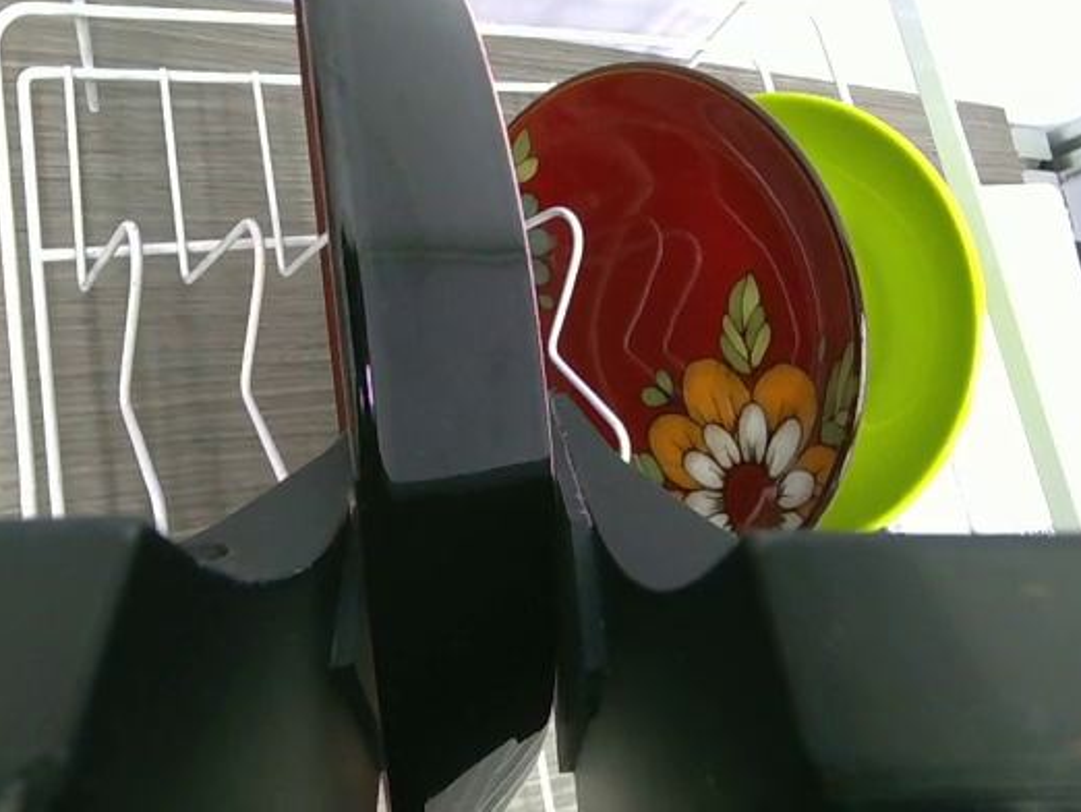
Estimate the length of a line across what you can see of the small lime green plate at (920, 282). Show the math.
True size ≈ 11.0 cm
Edges: (857, 110), (914, 497)
Size in the image = √((914 - 857)² + (497 - 110)²) = 391 px
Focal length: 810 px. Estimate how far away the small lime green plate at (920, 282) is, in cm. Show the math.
Distance = focal length × true size / size in the image = 810 × 11.0 / 391 = 22.8 cm
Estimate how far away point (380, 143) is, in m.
0.09
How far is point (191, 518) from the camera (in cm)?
25.7
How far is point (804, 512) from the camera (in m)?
0.18
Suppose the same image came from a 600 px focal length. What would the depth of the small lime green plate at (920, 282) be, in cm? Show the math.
Distance = focal length × true size / size in the image = 600 × 11.0 / 391 = 16.9 cm
